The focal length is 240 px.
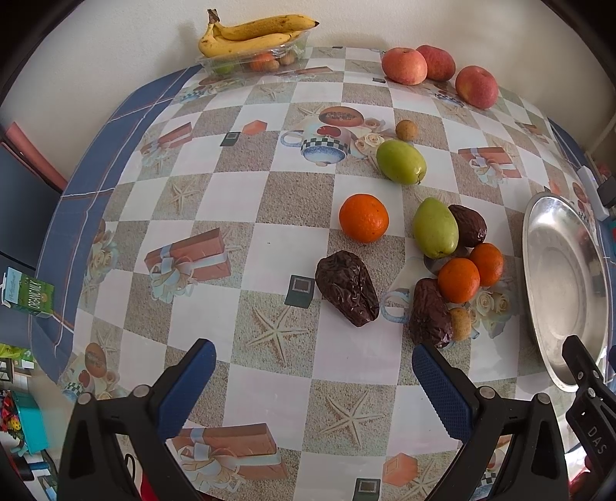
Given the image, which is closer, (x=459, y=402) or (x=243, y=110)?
(x=459, y=402)

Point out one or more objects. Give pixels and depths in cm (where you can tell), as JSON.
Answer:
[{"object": "large dark date", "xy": [346, 287], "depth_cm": 15.2}, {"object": "milk carton", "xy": [28, 295]}, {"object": "round green fruit", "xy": [400, 160], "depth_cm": 17.6}, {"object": "green pear", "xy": [435, 227], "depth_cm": 15.6}]

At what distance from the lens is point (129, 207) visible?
8.77 inches

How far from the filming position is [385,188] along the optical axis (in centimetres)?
20.4

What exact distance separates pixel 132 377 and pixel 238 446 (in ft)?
0.409

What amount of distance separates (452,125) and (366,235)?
220 millimetres

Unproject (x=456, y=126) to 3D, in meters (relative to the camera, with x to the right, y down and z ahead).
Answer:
(0.184, -0.184, 0.219)

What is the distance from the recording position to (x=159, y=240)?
0.669 ft

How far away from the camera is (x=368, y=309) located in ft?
0.517

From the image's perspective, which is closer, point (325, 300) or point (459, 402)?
point (459, 402)

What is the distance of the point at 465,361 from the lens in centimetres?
15.5

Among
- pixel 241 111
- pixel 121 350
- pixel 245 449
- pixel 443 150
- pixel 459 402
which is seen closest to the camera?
pixel 459 402

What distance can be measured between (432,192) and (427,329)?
136mm

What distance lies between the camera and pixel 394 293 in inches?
6.92

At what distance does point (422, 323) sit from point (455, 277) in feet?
0.141

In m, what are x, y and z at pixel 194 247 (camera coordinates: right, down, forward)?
(-0.108, -0.022, 0.199)

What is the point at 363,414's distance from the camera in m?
0.151

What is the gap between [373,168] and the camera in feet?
0.695
